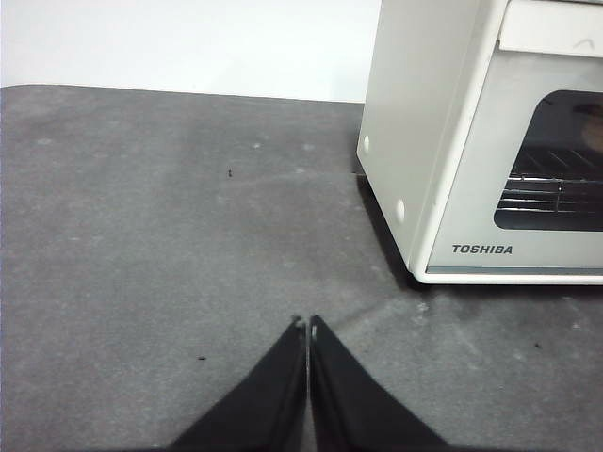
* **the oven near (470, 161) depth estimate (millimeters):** 241
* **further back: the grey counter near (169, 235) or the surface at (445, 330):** grey counter near (169, 235)
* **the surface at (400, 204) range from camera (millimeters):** 308
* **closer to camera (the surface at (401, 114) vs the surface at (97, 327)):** surface at (97, 327)
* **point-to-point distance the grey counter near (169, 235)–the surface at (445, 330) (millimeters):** 226
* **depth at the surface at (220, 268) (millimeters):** 324
